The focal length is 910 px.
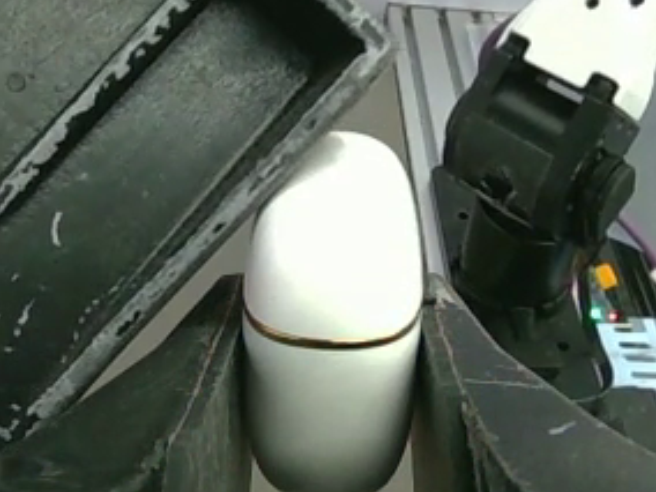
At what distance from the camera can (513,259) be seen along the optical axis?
47.0 centimetres

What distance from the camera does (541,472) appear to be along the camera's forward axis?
2.98 inches

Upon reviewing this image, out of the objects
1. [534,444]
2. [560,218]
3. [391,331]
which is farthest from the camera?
[560,218]

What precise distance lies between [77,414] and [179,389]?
0.011 metres

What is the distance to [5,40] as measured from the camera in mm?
109

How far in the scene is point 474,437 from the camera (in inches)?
3.36

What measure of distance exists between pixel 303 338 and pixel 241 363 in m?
0.011

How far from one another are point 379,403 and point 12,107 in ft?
0.190

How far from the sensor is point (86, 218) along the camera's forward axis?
11.4 centimetres

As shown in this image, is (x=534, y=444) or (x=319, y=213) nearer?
(x=534, y=444)

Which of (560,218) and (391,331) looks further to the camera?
(560,218)

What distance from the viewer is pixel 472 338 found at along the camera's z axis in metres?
0.117

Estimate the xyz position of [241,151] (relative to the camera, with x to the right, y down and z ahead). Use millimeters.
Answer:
(-11, -12, 118)

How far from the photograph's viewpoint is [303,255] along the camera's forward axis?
0.356 feet

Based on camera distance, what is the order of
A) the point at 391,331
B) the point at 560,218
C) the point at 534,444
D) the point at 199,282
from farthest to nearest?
the point at 199,282, the point at 560,218, the point at 391,331, the point at 534,444

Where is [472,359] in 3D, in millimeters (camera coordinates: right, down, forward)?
(17, 13, 108)

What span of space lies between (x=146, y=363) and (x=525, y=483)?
0.051 m

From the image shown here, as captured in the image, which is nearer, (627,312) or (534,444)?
(534,444)

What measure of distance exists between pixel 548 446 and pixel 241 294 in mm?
63

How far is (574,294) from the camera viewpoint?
52.1cm

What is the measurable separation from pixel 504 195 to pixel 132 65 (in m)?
0.336

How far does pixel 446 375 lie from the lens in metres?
0.103

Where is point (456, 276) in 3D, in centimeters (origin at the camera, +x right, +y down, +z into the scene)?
(7.3, 1.7, 51.9)
